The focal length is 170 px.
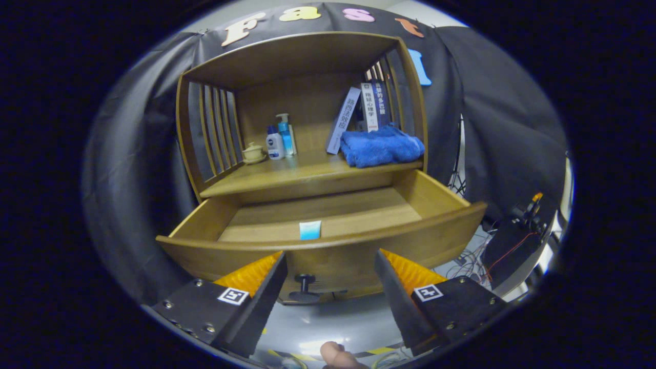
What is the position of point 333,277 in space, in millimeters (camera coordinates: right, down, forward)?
(2, 127, 190)

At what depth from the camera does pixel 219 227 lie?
35.0 centimetres

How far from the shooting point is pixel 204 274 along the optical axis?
0.199m

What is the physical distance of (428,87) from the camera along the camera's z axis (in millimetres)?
601

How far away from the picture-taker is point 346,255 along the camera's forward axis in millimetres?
170

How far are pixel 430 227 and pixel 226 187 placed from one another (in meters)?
0.393

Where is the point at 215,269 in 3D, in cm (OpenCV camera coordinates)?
(-18.2, 14.0, 18.6)

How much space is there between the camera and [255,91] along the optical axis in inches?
20.05

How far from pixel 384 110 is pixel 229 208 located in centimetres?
55.8

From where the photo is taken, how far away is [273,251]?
16.2 centimetres

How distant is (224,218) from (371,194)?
420mm

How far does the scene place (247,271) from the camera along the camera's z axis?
0.096 m

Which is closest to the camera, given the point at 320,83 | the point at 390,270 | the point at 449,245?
the point at 390,270

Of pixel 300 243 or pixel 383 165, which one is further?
pixel 383 165

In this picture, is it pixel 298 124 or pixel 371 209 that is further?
pixel 298 124

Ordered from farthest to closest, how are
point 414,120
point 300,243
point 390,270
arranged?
point 414,120 → point 300,243 → point 390,270

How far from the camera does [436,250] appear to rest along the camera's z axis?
0.198 metres

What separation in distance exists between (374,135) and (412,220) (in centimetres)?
24.7

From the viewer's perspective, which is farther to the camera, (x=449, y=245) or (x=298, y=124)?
(x=298, y=124)

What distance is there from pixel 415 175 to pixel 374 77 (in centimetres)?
41.8

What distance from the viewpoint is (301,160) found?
47.9cm

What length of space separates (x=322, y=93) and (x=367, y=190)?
46.1 cm

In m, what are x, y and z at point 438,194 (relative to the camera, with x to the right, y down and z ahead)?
(0.198, 0.007, 0.269)
